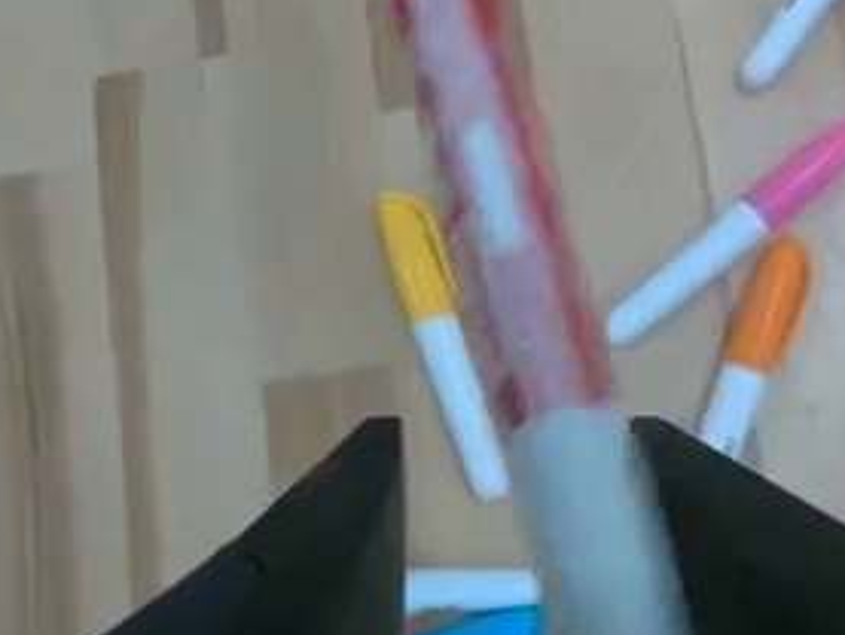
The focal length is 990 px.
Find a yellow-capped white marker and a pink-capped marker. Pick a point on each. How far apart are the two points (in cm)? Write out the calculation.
Yellow-capped white marker: pixel (410, 233), depth ≈ 27.9 cm
Pink-capped marker: pixel (819, 163), depth ≈ 26.4 cm
Difference across the image ≈ 11.1 cm
Depth difference = 27.9 − 26.4 = 1.5 cm
Straight-line distance = √(difference across the image² + depth difference²) = √(11.1² + 1.5²) = 11.2 cm
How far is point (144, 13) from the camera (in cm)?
30.9
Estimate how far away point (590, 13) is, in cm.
29.1
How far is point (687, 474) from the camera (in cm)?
8.8
